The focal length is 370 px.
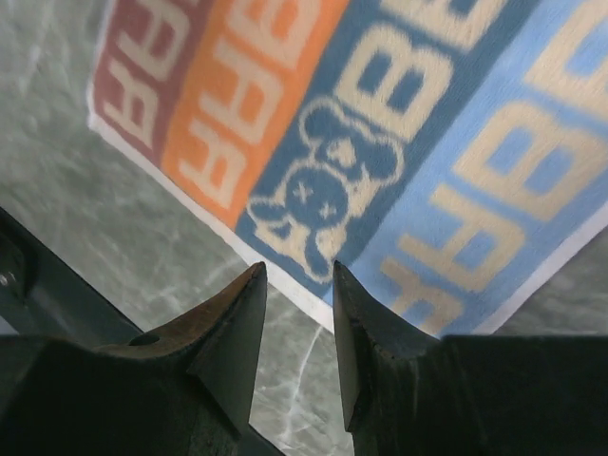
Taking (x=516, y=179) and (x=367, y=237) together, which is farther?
(x=367, y=237)

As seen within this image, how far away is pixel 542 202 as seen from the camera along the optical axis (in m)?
0.141

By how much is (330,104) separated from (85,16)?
175mm

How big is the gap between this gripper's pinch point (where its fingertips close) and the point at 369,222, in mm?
44

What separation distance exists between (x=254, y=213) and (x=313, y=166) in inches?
1.72

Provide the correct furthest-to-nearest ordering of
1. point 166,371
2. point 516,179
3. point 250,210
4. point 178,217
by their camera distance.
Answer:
point 178,217 → point 250,210 → point 516,179 → point 166,371

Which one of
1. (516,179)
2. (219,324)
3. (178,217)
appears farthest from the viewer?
(178,217)

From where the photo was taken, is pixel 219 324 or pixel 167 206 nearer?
pixel 219 324

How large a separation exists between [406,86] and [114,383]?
5.58 inches

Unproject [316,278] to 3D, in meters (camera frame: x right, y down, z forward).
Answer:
(0.003, 0.028, 0.198)

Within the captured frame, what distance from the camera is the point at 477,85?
13.8 centimetres

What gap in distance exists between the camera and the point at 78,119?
0.255 metres

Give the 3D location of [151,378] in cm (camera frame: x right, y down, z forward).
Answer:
(-2.0, 2.0, 4.7)

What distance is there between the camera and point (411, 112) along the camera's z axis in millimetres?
150

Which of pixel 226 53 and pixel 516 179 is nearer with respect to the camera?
pixel 516 179

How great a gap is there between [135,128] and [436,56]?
17.3cm

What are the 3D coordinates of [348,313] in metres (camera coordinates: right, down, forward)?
(0.009, 0.022, 0.094)

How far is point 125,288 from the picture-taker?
0.934ft

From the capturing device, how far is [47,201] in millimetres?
300

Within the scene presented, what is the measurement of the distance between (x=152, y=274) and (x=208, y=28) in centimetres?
16.8

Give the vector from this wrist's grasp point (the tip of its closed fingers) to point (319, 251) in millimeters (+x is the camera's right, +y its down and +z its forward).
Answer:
(10, -6, 39)

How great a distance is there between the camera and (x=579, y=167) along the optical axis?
5.23 inches

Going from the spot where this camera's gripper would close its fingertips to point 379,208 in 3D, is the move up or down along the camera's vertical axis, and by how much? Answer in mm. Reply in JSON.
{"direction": "up", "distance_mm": 26}

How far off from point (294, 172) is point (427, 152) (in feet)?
0.205

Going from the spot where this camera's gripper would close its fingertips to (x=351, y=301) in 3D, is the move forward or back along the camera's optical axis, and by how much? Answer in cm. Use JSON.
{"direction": "back", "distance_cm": 4.8}

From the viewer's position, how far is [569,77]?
12.6cm

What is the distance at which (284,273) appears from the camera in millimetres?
206
